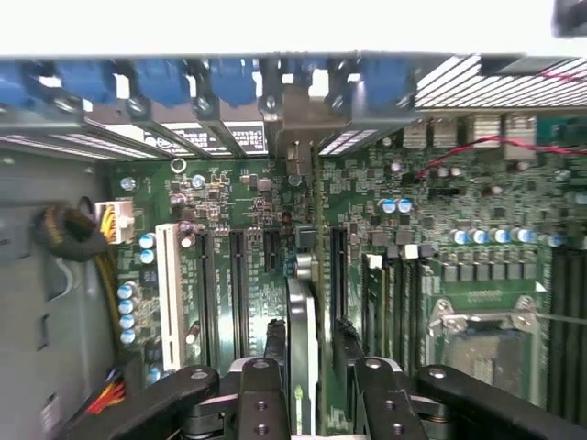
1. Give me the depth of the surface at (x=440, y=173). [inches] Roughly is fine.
Approximately 8 in.
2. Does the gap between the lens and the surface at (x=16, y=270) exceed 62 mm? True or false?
True.
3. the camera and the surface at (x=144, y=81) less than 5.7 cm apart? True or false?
False.
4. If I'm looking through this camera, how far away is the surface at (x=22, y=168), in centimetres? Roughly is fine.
Approximately 15 cm.
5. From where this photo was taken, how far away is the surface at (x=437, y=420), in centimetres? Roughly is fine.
Approximately 9 cm.
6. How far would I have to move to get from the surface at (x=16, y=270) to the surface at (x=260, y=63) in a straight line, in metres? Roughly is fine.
Approximately 0.13 m.
